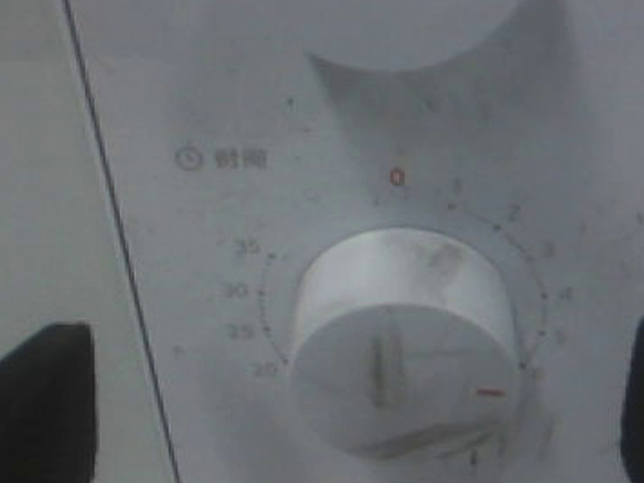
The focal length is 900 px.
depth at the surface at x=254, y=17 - 128 mm.
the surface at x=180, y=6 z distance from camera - 128 mm.
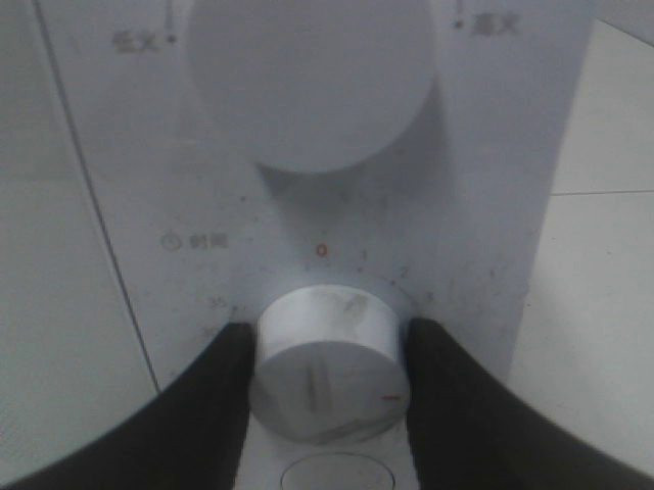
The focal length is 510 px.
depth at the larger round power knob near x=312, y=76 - 76 mm.
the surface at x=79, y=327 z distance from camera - 127 mm.
